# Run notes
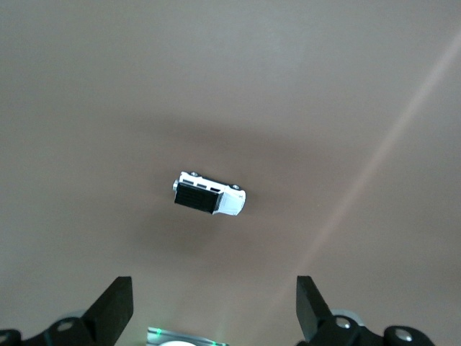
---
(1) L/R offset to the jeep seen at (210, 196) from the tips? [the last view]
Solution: 29 mm to the left
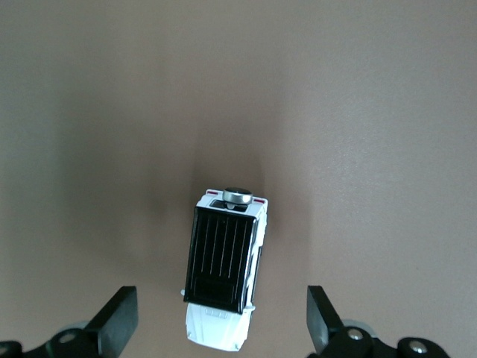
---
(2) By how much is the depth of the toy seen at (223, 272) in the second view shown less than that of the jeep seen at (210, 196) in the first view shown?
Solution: 293 mm
